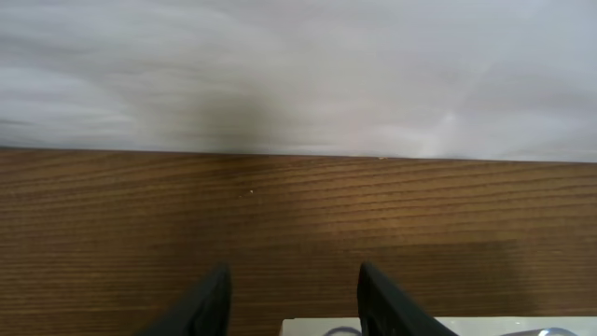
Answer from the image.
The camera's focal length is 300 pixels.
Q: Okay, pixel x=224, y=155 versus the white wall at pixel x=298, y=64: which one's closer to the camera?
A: white wall at pixel x=298, y=64
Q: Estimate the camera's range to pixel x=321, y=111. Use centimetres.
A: 22.5
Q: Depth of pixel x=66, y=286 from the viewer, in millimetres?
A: 201
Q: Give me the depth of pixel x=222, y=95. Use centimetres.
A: 21.3
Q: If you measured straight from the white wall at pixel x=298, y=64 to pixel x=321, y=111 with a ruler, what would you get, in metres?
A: 0.045
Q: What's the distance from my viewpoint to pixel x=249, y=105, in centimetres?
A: 22.1
